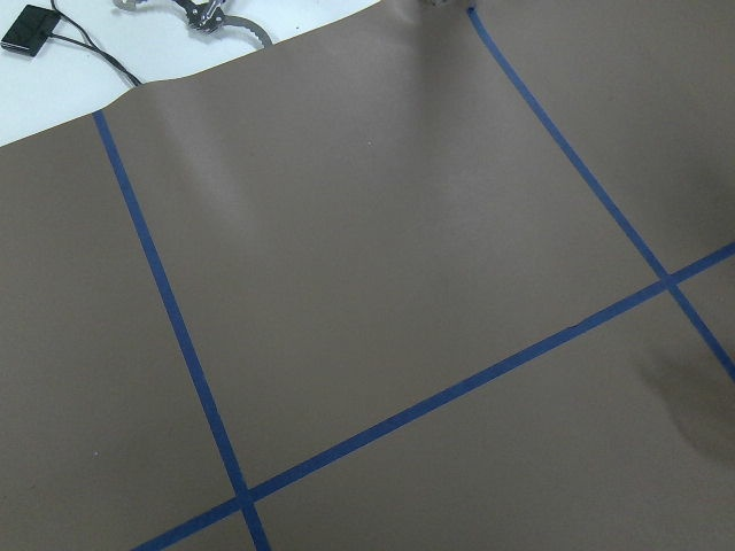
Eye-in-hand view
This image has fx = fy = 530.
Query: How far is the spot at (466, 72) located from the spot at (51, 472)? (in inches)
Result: 20.7
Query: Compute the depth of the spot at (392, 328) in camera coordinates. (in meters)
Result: 0.459
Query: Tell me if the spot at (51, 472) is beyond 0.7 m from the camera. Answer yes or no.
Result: No
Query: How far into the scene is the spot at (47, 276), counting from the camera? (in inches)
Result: 18.7
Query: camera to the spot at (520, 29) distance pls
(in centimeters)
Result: 57.3
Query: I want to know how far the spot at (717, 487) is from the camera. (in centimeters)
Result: 41.5
